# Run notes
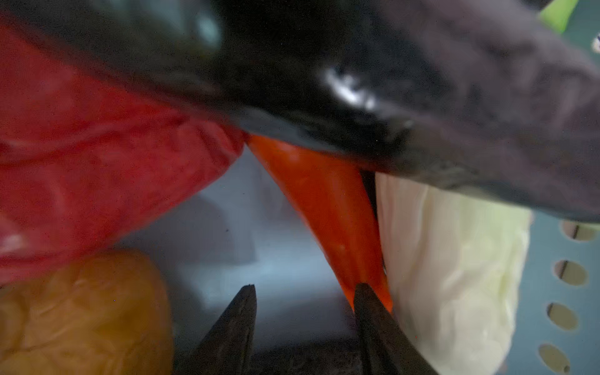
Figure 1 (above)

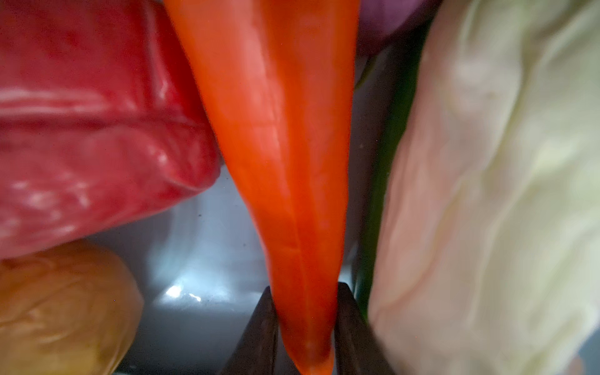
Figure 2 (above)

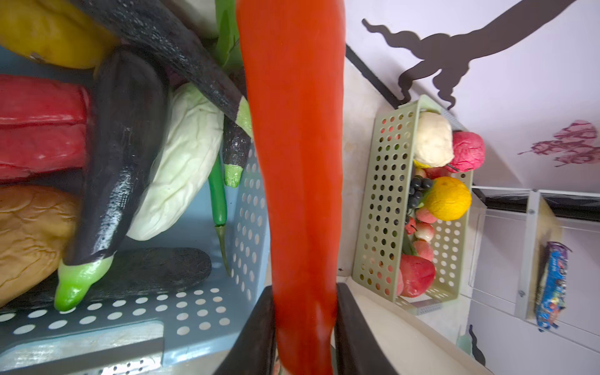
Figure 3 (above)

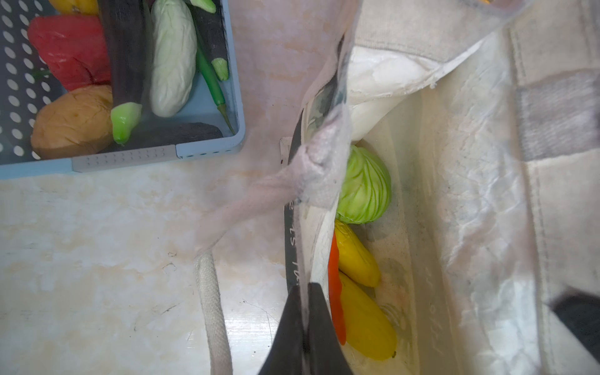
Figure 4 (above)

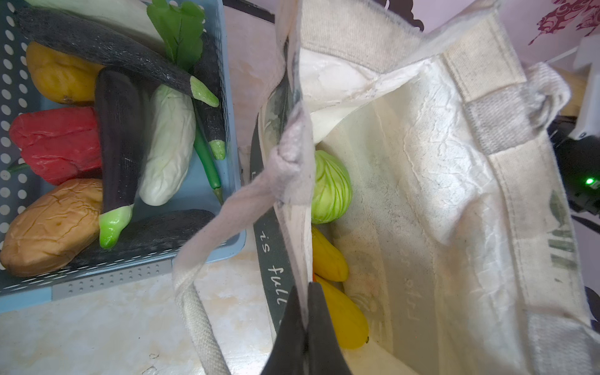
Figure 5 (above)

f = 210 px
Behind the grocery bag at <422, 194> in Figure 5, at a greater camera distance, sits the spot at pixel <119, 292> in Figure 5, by 4.3 centimeters.
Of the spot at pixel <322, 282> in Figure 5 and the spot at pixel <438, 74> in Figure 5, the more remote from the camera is the spot at pixel <322, 282> in Figure 5.
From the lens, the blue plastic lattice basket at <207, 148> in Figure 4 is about 20.0 centimeters away.
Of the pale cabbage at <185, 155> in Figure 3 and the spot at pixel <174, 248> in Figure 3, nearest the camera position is the pale cabbage at <185, 155> in Figure 3.
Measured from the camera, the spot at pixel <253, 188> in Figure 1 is 10.7 centimeters away.
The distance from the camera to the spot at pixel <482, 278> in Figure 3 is 67.0 centimeters.
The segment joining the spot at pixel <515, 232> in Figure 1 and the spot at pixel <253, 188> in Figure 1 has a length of 10.2 centimeters.
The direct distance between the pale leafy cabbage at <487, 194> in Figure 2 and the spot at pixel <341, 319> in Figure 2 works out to 5.7 centimeters.
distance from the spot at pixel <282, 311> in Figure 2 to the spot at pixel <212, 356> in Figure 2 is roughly 6.4 centimeters
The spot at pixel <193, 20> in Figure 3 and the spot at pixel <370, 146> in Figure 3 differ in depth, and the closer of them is the spot at pixel <193, 20> in Figure 3.
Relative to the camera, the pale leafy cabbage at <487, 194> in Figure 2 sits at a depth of 5.0 centimeters.
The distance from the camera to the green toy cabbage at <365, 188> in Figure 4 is 19.8 centimeters.
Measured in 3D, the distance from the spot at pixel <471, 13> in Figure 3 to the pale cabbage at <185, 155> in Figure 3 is 37.7 centimeters.
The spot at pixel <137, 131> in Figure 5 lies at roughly 20.4 centimeters from the camera.
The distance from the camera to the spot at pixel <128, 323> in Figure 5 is 23.0 centimeters.
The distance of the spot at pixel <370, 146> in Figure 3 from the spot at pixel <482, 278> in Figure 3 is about 65.5 centimeters.
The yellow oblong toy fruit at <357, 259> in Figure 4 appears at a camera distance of 21.7 centimeters.
